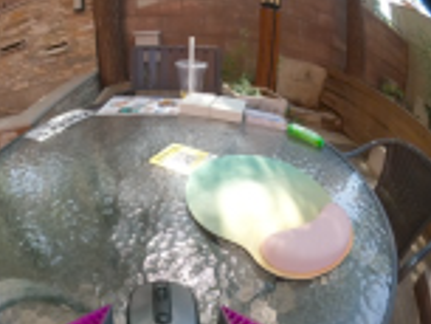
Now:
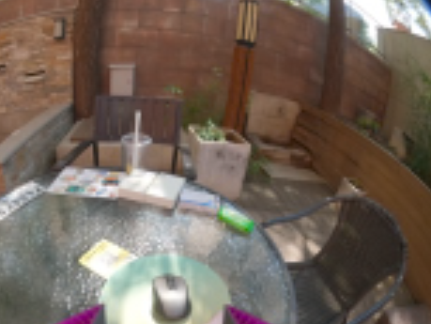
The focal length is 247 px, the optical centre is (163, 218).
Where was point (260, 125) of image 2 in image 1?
[289, 89]
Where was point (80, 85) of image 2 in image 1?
[104, 54]
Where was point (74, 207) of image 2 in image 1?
[130, 124]
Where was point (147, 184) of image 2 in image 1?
[210, 101]
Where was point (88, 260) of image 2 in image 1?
[161, 160]
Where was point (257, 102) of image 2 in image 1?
[285, 66]
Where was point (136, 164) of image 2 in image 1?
[192, 89]
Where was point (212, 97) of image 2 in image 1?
[240, 61]
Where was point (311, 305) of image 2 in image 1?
hidden
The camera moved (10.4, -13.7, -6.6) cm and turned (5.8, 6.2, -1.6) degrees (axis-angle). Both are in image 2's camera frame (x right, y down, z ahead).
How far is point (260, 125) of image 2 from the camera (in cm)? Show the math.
In image 1: (289, 89)
Lens distortion: too large to triangulate
Depth by eye: about 331.2 cm
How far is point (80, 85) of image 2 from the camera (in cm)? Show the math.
In image 1: (104, 54)
Lens distortion: too large to triangulate
Depth by eye: about 274.1 cm
